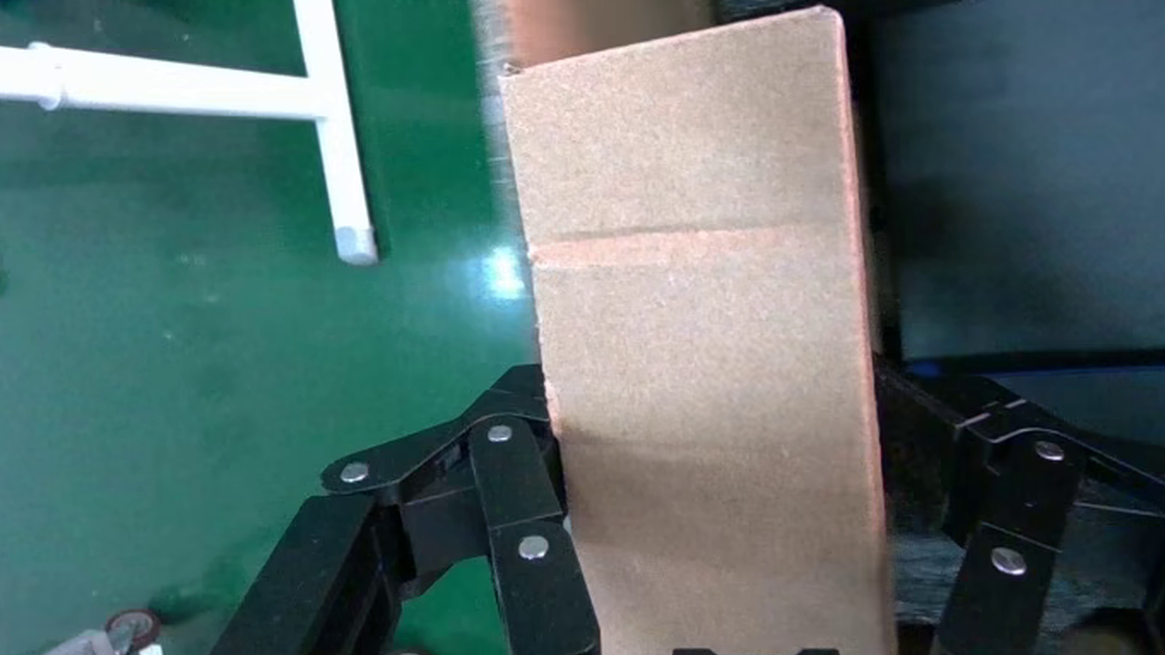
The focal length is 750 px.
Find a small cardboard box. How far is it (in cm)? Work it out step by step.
Position in the image: (698, 344)
Opposite edges: (545, 375), (869, 335)
Size in the image = √((869 − 545)² + (375 − 335)²) = 326 px
Actual size ≈ 5.4 cm
Distance = focal length × actual size ÷ size in the image = 750 × 5.4 ÷ 326 = 12.4 cm
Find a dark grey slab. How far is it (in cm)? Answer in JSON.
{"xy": [1094, 154], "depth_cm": 32.9}
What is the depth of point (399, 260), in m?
1.199
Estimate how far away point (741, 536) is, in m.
0.125
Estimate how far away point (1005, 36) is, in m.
0.326
